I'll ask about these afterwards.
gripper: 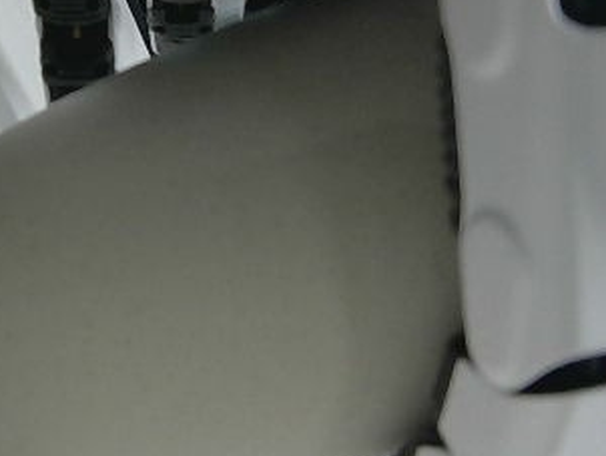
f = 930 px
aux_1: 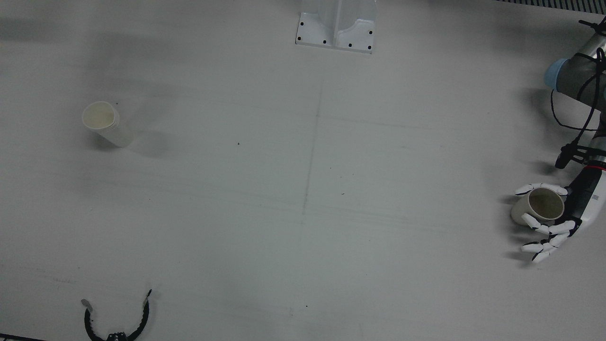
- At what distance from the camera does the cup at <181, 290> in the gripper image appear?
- I'd estimate 10.7cm.
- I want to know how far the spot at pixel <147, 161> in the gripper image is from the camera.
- Looks like 10.8cm.
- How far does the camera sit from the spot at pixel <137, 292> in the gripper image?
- Roughly 10.8cm.
